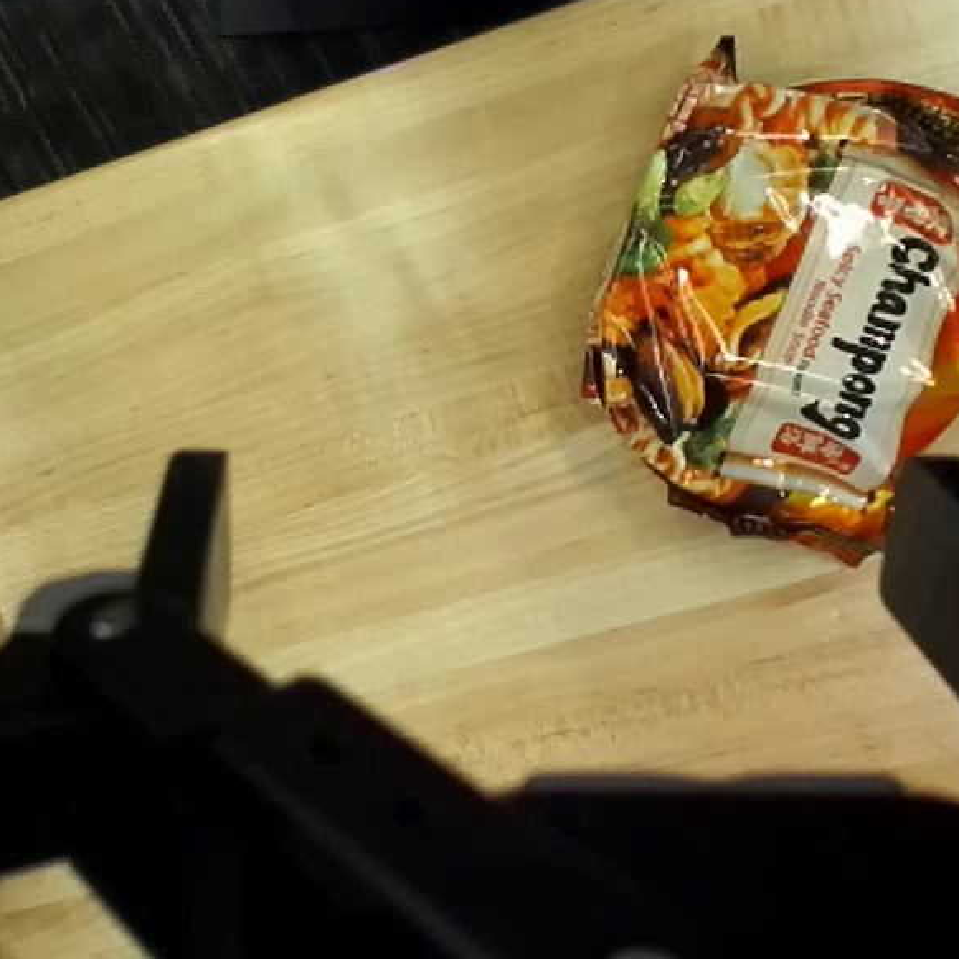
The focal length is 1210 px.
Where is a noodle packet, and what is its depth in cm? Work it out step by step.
Pixel: (836, 205)
Opposite edges: (719, 519), (886, 83)
Size in pixels = sqrt((886 - 719)**2 + (519 - 83)**2) = 467 px
True size ~ 16.1 cm
Distance = focal length * true size / size in pixels = 1210 * 16.1 / 467 = 41.7 cm
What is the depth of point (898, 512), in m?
0.16
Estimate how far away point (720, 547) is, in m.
0.47
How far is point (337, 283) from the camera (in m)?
0.48
